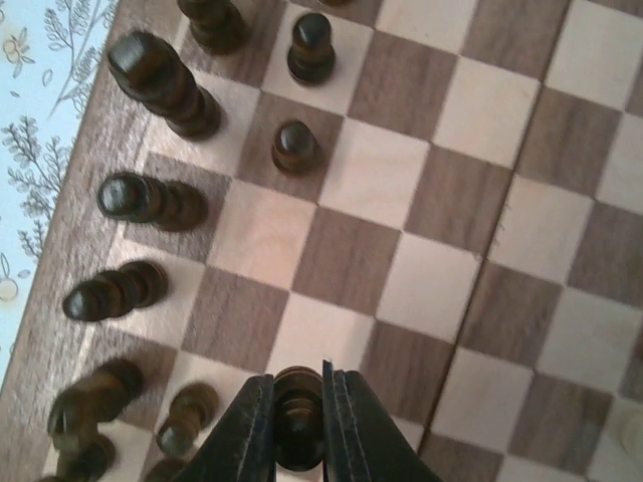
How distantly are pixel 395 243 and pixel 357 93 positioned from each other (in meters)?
0.052

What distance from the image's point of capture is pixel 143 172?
0.143m

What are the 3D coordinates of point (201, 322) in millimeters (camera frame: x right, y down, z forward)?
(-41, 28, 145)

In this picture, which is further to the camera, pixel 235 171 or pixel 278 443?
pixel 235 171

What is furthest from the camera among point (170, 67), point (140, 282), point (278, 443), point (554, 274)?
point (554, 274)

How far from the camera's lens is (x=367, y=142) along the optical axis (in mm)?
146

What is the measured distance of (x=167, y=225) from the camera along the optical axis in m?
0.129

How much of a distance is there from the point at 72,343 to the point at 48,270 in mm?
27

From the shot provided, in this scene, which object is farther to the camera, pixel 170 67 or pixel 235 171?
pixel 235 171

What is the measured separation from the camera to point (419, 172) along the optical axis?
14.7cm

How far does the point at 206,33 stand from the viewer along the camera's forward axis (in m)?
0.130

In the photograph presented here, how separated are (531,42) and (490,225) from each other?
62 mm

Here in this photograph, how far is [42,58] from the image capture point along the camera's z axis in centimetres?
16.4

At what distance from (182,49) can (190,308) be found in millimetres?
88

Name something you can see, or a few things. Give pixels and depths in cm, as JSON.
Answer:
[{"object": "board", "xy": [461, 201], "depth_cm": 14.8}]

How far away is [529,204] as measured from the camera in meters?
0.149

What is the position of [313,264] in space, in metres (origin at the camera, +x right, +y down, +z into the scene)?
(-0.003, 0.008, 0.146)

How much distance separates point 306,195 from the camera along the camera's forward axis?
0.477 feet
